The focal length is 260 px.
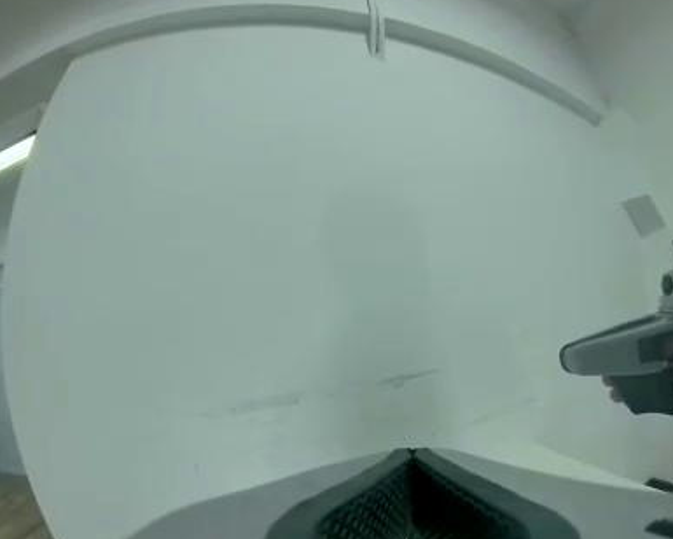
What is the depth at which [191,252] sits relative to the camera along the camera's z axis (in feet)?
1.82

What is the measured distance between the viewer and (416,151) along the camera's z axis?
0.69 meters

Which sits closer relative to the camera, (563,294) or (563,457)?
(563,457)

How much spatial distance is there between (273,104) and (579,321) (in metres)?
1.13

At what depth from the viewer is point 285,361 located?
520 mm

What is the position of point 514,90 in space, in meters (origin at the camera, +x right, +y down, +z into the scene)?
(0.668, -0.784, 0.858)

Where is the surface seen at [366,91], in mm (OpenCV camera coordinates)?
(62, -513, 718)

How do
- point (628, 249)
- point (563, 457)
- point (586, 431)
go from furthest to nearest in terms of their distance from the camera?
point (628, 249), point (586, 431), point (563, 457)

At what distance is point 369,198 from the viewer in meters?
0.63

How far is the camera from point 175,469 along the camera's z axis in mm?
439

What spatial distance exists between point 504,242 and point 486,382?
0.40 metres

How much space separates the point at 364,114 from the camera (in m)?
0.69

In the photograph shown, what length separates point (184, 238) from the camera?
560mm

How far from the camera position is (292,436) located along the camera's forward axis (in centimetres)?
48.1

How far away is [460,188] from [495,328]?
40.0 centimetres

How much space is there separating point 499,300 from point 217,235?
0.69 meters

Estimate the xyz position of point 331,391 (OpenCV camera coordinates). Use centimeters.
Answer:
(-1.9, 24.7, 51.2)

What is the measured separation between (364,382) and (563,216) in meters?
0.89

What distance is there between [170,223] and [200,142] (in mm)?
206

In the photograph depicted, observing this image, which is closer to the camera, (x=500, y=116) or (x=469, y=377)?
(x=469, y=377)

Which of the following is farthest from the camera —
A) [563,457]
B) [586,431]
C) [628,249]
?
[628,249]

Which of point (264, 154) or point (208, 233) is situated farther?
point (264, 154)

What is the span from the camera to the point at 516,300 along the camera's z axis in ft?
2.02
